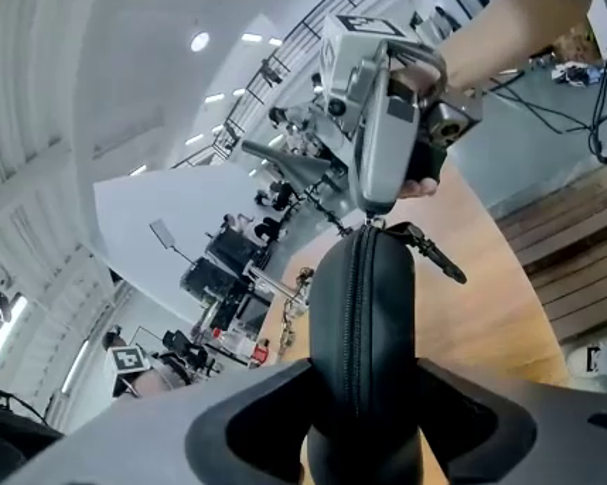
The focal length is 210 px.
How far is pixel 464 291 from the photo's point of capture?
30.6 centimetres

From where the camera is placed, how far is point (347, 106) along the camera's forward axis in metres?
0.177

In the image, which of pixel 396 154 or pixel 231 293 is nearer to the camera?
pixel 396 154

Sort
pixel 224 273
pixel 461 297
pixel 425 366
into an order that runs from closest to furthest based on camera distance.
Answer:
pixel 425 366
pixel 461 297
pixel 224 273

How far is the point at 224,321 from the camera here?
1.792 m

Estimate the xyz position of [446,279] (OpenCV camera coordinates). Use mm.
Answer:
(282, 73, 358)

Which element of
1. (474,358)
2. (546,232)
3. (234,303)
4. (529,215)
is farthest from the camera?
(234,303)

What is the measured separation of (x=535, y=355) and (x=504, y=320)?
0.241 feet

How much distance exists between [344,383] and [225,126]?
276.11 inches

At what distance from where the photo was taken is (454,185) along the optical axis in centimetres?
51.4

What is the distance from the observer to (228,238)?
158.85 inches

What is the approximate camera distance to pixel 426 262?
43.4cm

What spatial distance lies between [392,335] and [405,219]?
0.616 metres

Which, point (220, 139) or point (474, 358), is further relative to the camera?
point (220, 139)

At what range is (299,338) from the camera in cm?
67.1

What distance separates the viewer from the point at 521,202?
75.1 cm

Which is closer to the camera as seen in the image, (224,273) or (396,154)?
(396,154)

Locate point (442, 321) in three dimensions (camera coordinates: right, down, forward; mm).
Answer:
(241, 143, 310)

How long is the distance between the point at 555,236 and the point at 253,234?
442.4cm

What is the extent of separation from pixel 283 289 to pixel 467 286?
61.1 centimetres

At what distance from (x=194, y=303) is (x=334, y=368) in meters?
3.768

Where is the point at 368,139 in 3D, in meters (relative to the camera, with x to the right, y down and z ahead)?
(0.039, -0.068, 0.128)

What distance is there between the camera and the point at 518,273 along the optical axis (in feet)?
0.764
